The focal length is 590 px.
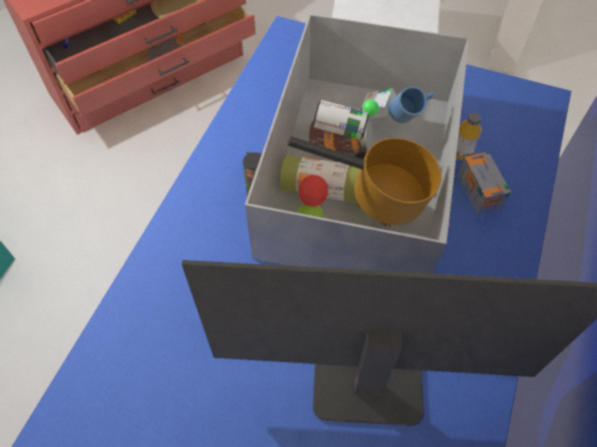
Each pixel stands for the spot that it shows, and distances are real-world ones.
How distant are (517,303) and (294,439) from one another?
533 millimetres

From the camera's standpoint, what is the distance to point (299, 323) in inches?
38.21

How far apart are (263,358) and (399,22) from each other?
1.750 m

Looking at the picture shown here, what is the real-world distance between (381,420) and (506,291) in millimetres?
458

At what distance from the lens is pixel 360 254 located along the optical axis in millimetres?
1241

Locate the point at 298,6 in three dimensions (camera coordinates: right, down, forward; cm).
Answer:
(0.3, -116.5, 317.9)

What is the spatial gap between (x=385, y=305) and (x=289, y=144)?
1.479 feet

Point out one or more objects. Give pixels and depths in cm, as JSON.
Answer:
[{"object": "box", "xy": [483, 182], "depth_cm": 139.1}, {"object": "can", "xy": [340, 119], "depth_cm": 136.8}]

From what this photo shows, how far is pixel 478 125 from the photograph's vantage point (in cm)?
144.0

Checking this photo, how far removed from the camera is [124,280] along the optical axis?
1.335m

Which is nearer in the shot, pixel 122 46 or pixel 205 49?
pixel 122 46

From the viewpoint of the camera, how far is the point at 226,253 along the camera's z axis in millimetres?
1373

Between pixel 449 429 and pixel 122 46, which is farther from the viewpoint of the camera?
pixel 122 46

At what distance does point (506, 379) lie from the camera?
3.987 ft

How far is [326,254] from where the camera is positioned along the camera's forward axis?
127.3 cm

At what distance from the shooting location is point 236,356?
1.122 metres

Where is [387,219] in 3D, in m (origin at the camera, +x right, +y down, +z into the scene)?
(0.192, -0.009, 1.274)

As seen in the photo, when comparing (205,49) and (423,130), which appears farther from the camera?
(205,49)
